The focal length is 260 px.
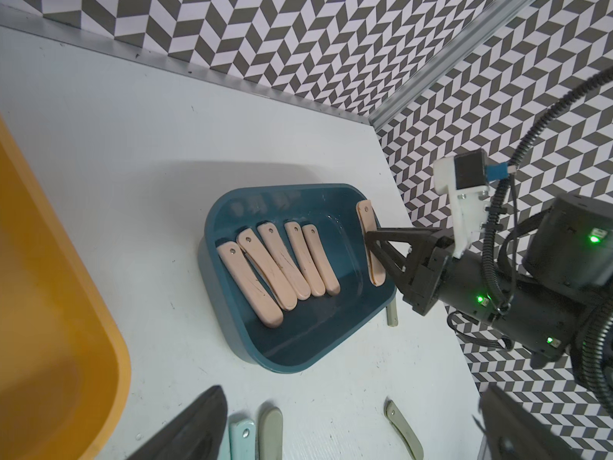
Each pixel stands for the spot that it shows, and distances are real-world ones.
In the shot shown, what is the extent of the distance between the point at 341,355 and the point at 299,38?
0.424 meters

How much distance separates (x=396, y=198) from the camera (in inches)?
23.51

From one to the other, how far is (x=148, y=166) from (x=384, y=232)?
25.0cm

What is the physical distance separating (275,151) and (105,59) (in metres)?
0.194

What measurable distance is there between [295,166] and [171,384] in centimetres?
30.2

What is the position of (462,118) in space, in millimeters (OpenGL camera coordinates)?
(343, 229, -538)

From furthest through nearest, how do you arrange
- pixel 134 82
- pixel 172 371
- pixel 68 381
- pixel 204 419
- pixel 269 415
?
1. pixel 134 82
2. pixel 269 415
3. pixel 172 371
4. pixel 68 381
5. pixel 204 419

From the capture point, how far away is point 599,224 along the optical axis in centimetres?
15.5

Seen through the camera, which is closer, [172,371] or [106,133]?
[172,371]

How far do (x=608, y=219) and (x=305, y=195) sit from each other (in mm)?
272

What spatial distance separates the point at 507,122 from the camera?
48.3 cm

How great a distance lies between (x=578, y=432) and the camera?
18.72 inches

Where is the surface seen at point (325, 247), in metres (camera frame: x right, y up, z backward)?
(0.032, -0.026, -0.380)

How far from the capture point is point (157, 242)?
257 millimetres

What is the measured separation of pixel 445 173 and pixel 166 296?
0.277 m

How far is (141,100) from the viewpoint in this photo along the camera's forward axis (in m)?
0.300

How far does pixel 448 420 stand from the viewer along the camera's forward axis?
1.453ft

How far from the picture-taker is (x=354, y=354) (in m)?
0.360

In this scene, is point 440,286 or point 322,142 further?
point 322,142

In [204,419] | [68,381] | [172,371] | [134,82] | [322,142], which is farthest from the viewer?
[322,142]

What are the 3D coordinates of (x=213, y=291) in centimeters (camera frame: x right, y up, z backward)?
(-8.5, -5.5, -25.1)

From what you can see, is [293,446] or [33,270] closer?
[33,270]

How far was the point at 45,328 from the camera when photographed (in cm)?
19.4
